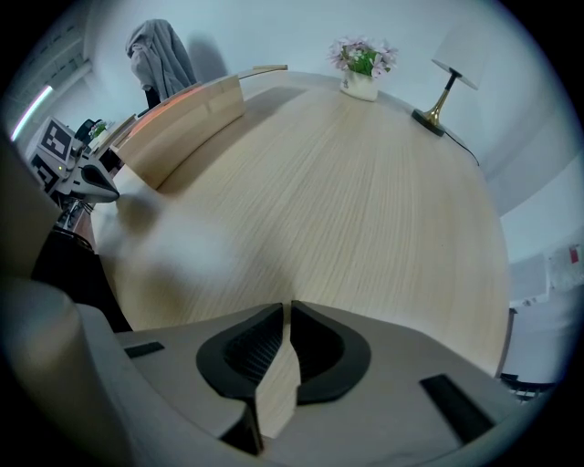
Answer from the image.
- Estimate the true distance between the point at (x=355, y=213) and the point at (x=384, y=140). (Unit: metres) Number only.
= 0.190
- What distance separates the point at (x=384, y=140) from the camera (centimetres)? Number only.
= 19.7
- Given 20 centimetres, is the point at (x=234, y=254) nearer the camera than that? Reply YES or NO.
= YES
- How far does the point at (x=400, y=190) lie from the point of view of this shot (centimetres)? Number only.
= 15.2
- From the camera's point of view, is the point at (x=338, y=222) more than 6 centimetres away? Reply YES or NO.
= YES
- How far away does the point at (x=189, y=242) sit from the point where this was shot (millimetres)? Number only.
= 125
